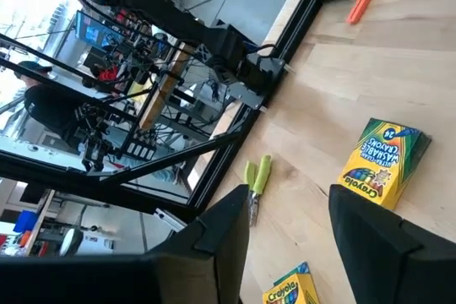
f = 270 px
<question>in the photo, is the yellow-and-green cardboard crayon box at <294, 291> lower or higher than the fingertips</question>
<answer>lower</answer>
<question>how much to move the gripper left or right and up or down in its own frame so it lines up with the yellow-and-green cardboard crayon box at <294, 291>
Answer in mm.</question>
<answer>24mm to the right, 239mm down</answer>
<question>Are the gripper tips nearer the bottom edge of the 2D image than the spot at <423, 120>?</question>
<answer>yes</answer>
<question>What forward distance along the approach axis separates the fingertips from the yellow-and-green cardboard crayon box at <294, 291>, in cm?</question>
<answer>17.0cm</answer>
